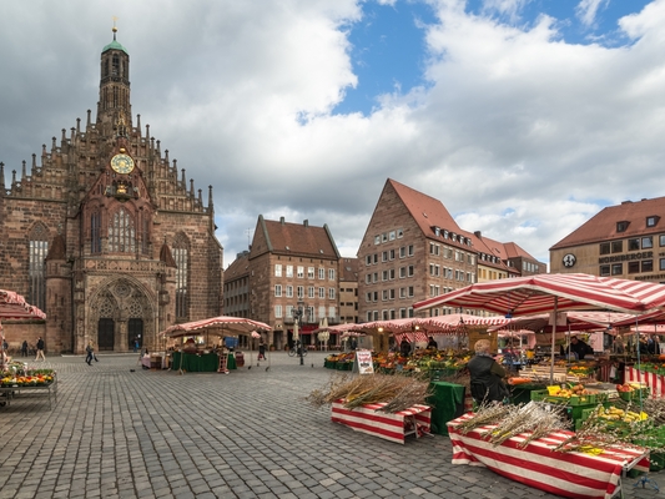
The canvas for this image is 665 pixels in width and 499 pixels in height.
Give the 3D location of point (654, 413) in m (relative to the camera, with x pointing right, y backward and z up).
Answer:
(4.17, -7.09, -2.13)

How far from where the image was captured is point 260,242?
6301 cm

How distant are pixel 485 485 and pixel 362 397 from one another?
3.34 meters

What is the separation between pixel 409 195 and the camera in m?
59.8

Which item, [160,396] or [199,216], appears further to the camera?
[199,216]

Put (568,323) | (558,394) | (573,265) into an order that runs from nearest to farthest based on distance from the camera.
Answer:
(558,394)
(568,323)
(573,265)

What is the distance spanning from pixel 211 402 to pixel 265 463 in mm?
6768

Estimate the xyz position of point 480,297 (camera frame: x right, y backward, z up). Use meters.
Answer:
(2.81, -10.47, -0.91)

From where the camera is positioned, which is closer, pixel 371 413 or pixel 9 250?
pixel 371 413

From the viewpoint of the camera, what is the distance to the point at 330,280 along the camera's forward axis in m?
63.5

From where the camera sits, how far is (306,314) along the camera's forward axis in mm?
60259

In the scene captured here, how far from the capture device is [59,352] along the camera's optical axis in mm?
45256

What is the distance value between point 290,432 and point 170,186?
46.1 m

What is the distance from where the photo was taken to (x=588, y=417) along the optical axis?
6.99 meters

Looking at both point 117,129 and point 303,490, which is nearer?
point 303,490

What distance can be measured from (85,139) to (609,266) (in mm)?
50962

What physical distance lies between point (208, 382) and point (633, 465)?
16.1 m

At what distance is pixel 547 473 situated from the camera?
5.91 meters

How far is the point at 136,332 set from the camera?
149 feet

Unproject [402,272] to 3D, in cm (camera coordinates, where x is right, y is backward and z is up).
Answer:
(714, -5666, -236)

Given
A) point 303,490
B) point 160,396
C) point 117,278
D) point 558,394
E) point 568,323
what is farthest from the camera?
point 117,278

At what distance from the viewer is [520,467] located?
6.24m

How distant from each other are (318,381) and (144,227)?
32070 millimetres
